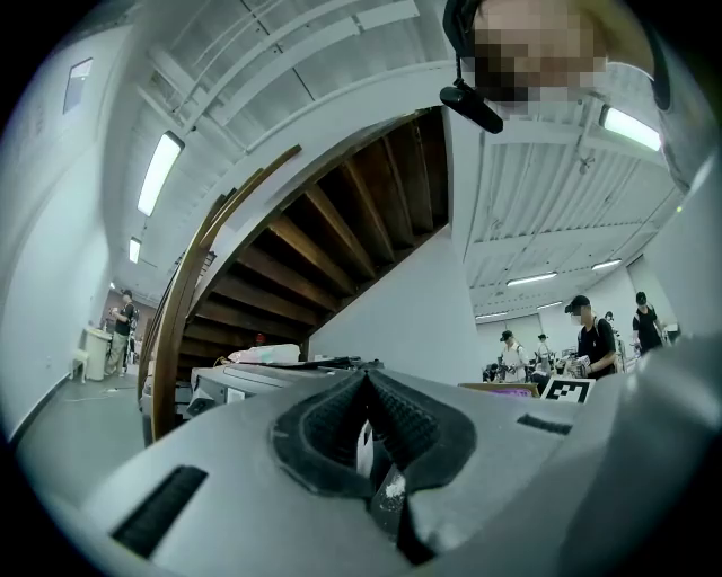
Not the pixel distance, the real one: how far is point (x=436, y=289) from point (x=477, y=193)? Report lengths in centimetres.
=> approximately 98.0 centimetres
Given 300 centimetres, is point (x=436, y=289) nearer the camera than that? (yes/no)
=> yes
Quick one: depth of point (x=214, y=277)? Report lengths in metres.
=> approximately 0.834 metres
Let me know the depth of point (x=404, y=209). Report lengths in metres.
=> approximately 1.310 metres
